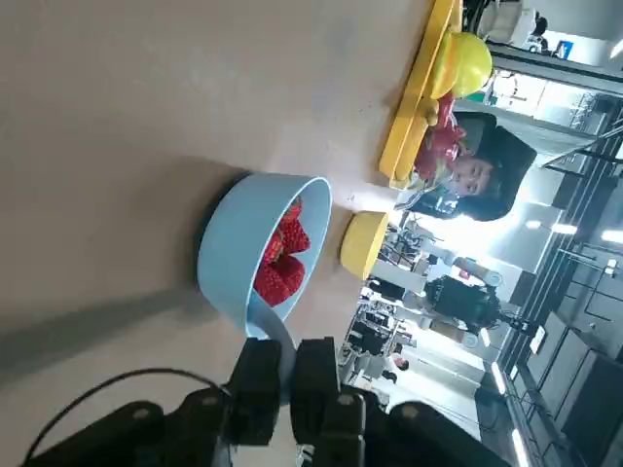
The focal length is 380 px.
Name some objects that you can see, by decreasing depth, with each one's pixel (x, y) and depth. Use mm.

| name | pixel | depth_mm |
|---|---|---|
| yellow tray | [408, 129] | 603 |
| yellow cup | [361, 245] | 572 |
| red strawberry | [294, 238] | 280 |
| red strawberry | [291, 270] | 275 |
| red strawberry | [295, 208] | 268 |
| red strawberry | [274, 247] | 253 |
| red strawberry | [269, 284] | 252 |

